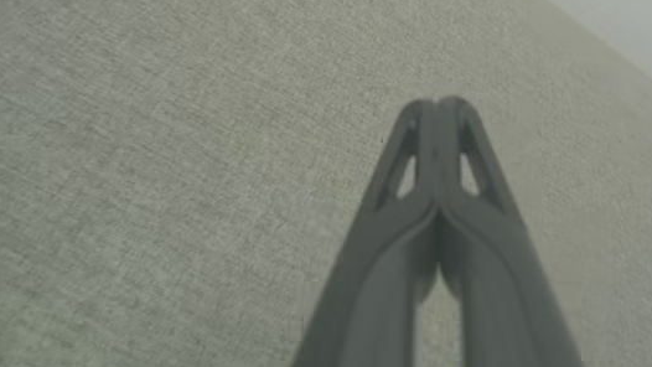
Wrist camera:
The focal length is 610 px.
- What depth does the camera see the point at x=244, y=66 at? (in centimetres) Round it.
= 24
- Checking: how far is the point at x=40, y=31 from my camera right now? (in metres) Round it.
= 0.21
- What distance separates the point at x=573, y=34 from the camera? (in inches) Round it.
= 16
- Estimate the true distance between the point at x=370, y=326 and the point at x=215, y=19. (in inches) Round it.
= 8
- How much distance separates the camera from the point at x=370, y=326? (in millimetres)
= 69
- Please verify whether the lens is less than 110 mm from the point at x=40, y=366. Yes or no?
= No
